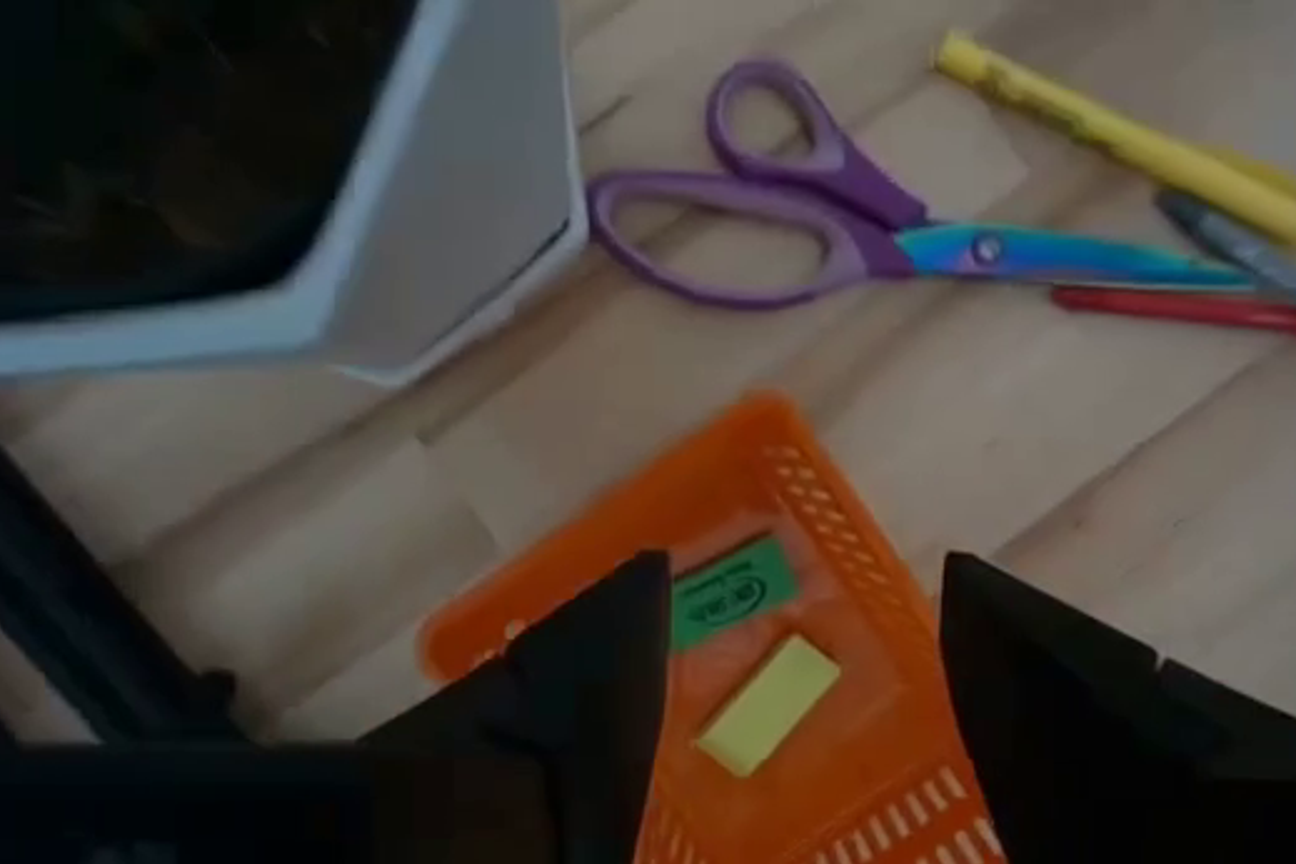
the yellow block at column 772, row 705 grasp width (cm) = 2.2
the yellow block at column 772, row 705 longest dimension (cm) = 4.8
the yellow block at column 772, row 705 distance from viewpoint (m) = 0.256
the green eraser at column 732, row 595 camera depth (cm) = 25.2
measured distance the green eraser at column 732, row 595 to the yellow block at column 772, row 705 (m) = 0.038
